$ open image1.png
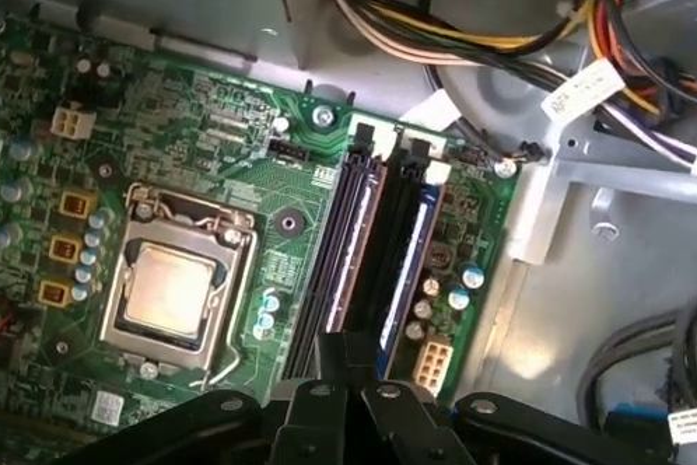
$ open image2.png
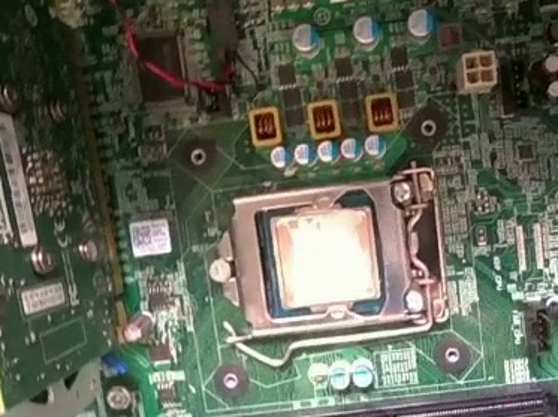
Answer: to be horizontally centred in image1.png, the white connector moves right.
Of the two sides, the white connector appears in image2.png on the right.
